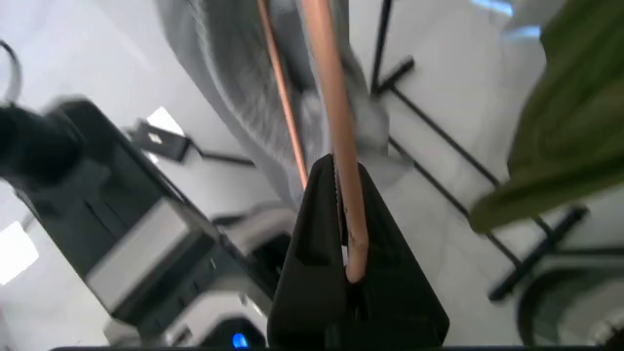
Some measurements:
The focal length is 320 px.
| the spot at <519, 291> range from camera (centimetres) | 92.6 |
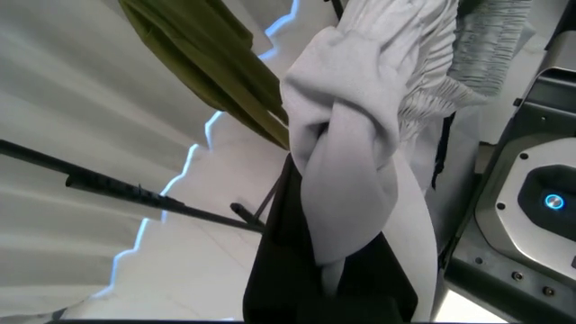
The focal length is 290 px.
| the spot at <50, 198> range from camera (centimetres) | 107.4 |
